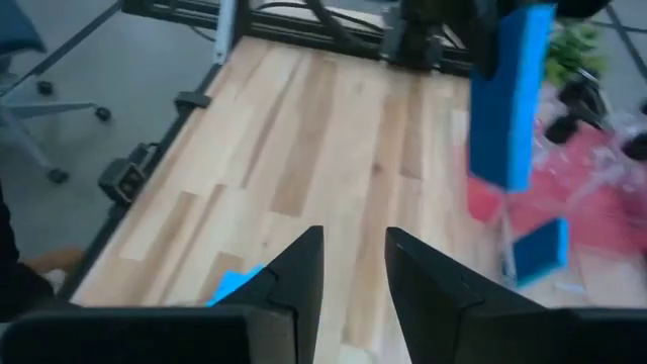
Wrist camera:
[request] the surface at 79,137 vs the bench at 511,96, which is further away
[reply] the surface at 79,137
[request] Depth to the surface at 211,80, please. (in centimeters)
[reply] 64.0 cm
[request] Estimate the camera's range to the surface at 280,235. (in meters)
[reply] 0.461 m
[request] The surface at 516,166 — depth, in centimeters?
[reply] 19.3 cm
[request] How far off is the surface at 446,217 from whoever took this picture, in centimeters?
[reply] 49.7 cm
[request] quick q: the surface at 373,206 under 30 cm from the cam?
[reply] no
